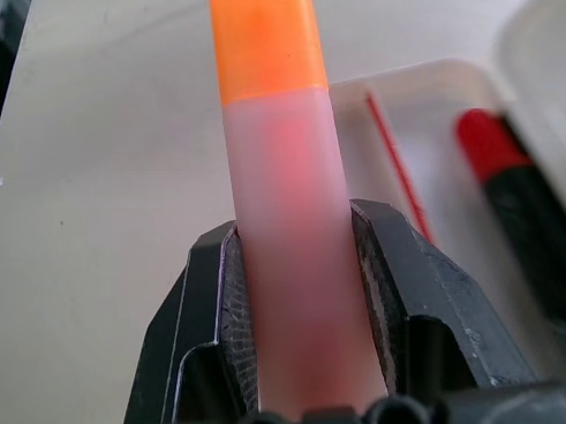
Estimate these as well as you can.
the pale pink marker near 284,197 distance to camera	3.6 inches.
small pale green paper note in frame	No.
